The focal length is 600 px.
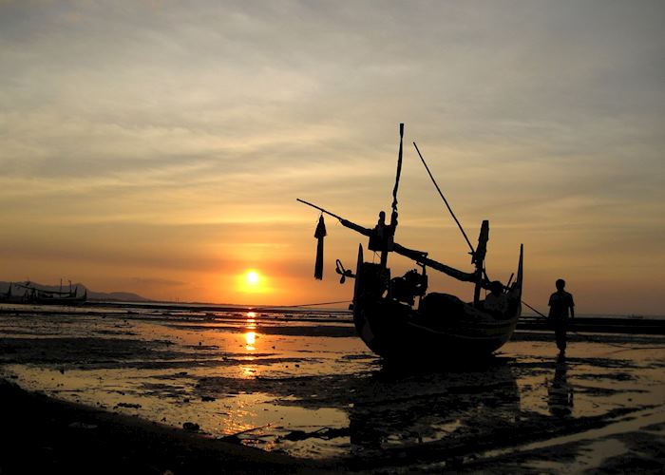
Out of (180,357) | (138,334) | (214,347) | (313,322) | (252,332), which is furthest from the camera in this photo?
(313,322)

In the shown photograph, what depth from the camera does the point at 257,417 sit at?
1100 cm

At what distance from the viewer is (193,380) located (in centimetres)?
1588

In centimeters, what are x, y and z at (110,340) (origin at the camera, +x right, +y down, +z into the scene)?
(-1076, 500, 2889)

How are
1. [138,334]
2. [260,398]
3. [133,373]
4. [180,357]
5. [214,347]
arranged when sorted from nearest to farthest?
[260,398] → [133,373] → [180,357] → [214,347] → [138,334]

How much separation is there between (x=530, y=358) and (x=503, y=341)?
2594 mm

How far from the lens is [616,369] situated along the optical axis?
68.4 feet

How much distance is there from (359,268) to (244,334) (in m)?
18.0

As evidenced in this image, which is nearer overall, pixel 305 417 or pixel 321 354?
pixel 305 417

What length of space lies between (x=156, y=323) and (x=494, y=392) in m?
42.2

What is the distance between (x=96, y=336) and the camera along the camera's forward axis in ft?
102

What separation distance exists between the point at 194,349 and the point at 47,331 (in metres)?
13.4

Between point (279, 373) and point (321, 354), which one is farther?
point (321, 354)

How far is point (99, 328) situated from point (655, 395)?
1369 inches

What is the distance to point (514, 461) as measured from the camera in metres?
8.02

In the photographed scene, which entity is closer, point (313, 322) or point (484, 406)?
point (484, 406)

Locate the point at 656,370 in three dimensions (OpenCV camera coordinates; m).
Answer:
(11.33, 4.63, 20.80)

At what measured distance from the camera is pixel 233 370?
18562 millimetres

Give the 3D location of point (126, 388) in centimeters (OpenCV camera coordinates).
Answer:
(-487, 357, 1411)

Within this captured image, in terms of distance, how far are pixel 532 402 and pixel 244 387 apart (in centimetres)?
686

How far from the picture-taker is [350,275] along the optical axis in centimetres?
2486

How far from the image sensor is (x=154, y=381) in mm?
15523

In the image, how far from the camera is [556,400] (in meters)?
13.7
